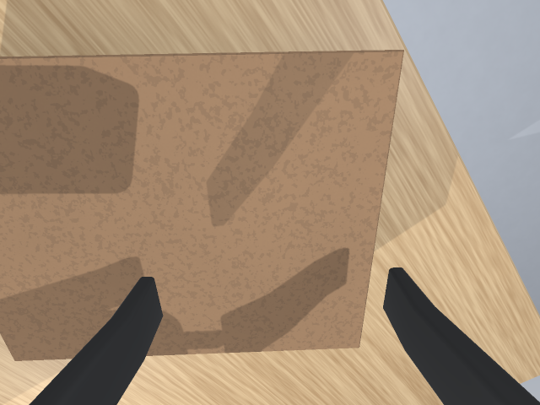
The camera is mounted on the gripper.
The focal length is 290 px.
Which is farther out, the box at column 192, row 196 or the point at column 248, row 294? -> point at column 248, row 294
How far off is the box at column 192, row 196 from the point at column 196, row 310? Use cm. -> 6.9
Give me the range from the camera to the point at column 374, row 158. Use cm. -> 13.2
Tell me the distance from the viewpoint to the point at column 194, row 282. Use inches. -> 6.2
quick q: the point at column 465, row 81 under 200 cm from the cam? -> Yes
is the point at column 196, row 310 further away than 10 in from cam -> No
